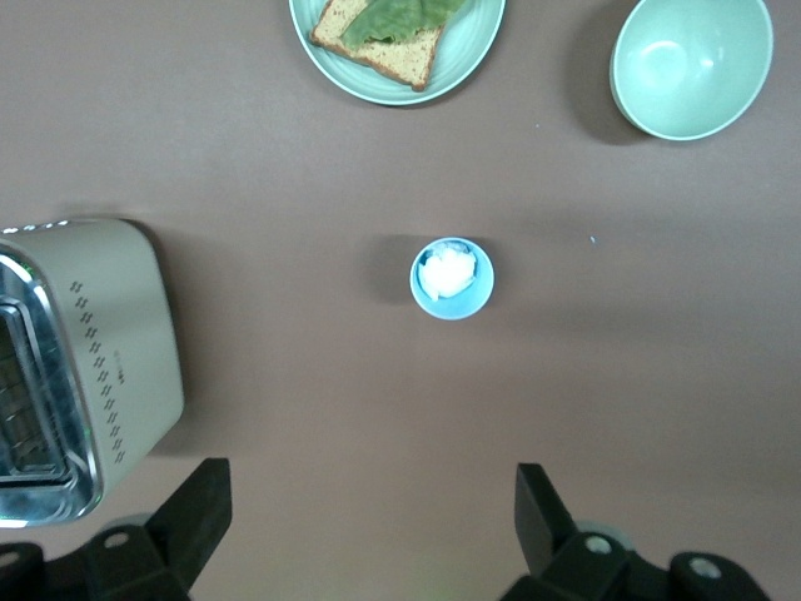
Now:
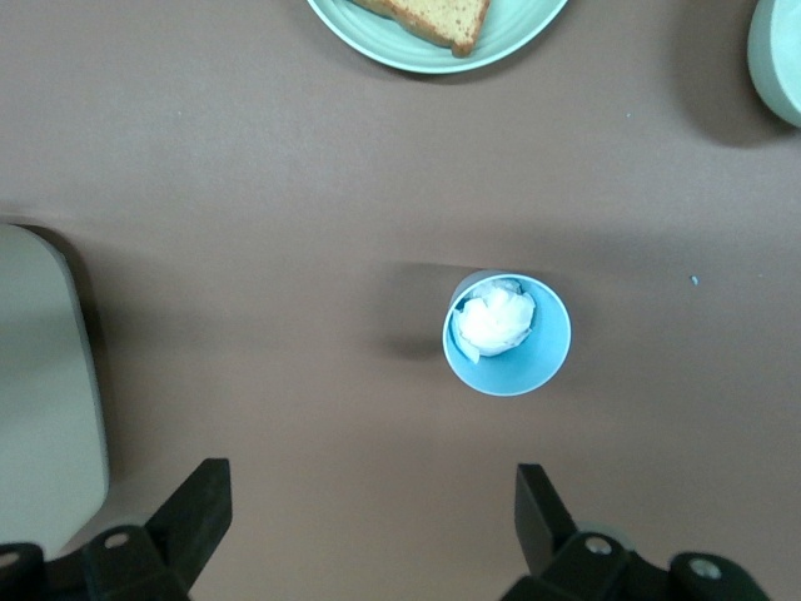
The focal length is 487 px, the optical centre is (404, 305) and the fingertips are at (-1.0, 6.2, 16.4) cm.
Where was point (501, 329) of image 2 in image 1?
[452, 277]
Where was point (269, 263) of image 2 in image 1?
[292, 239]
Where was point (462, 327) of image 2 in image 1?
[425, 276]
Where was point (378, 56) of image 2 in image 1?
[361, 95]
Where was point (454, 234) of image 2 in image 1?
[420, 213]
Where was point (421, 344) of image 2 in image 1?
[401, 293]
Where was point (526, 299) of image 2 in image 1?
[469, 256]
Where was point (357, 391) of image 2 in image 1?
[357, 328]
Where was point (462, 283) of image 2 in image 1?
[427, 247]
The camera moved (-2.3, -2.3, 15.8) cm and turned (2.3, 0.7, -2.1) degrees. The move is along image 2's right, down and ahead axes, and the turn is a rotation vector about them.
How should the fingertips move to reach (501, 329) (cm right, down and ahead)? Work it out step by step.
In image 1: (452, 277)
Lens distortion: small
Without the rotation = (452, 277) rotated by (-2.3, -0.7, 2.1) degrees = (447, 298)
Disparity in x = 447 − 501 = -54 px
Pixels from centre = 447 − 404 = 43 px
Depth = (focal length × move right − pixels from centre × move ahead) ÷ disparity = (487 × (-2.3) − 43 × 15.8) ÷ (-54) = (-1120.1 − 679.4) ÷ (-54) = -1799.5 ÷ (-54) = 33.3 cm
Right of the camera = (x − centre x) × depth ÷ focal length = (501 − 404) × 33.3 ÷ 487 = 6.6 cm
Down from the camera = (y − centre y) × depth ÷ focal length = (329 − 305) × 33.3 ÷ 487 = 1.6 cm
Offset = (right, down, depth) − fingertips = (6.6, 1.6, 33.3) − (-1.0, 6.2, 16.4) = (7.6, -4.6, 16.9) cm
Between the fingers? no
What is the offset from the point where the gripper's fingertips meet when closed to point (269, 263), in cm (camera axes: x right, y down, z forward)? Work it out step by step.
In image 1: (292, 239)
Lens distortion: small
Without the rotation = (292, 239) rotated by (-2.3, -0.7, 2.1) degrees = (288, 254)
Disparity in x = 288 − 269 = 19 px
Pixels from centre = 288 − 404 = -116 px
Depth = (focal length × move right − pixels from centre × move ahead) ÷ disparity = (487 × (-2.3) − (-116) × 15.8) ÷ 19 = (-1120.1 − (-1832.8)) ÷ 19 = 712.7 ÷ 19 = 37.5 cm
Right of the camera = (x − centre x) × depth ÷ focal length = (269 − 404) × 37.5 ÷ 487 = -10.4 cm
Down from the camera = (y − centre y) × depth ÷ focal length = (263 − 305) × 37.5 ÷ 487 = -3.2 cm
Offset = (right, down, depth) − fingertips = (-10.4, -3.2, 37.5) − (-1.0, 6.2, 16.4) = (-9.4, -9.4, 21.1) cm
Between the fingers? no
